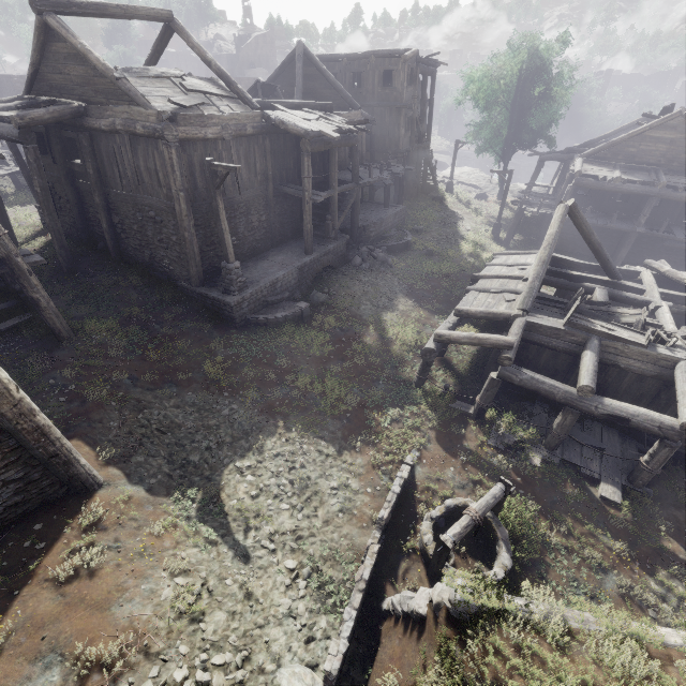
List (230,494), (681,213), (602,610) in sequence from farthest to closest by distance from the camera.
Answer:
(681,213), (230,494), (602,610)

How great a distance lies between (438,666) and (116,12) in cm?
2106

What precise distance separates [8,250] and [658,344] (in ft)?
60.9

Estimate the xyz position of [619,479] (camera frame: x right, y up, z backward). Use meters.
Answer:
(8.13, -4.02, -10.10)

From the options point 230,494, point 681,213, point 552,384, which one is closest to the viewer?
point 230,494

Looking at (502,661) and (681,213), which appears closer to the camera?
(502,661)

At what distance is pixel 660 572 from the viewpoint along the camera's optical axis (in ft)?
26.9

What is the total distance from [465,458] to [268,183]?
14440mm

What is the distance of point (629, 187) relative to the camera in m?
21.2

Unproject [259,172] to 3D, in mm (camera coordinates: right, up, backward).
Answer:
(-3797, 7815, -15680)

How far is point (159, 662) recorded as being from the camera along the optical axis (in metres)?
5.04

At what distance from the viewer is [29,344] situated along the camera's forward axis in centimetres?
1044

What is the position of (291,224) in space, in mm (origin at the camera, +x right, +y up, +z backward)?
(-2823, 6431, -18625)

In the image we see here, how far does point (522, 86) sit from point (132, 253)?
3445 centimetres

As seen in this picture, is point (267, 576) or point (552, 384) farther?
point (552, 384)

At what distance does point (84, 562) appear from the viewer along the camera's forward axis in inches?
235

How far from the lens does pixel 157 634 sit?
212 inches

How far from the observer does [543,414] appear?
40.0 ft

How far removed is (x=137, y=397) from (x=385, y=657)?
8733 mm

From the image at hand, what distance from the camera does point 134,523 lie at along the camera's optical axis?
7047mm

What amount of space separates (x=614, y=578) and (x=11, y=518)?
1275 centimetres

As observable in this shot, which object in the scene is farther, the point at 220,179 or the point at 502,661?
the point at 220,179

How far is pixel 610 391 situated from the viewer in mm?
11289
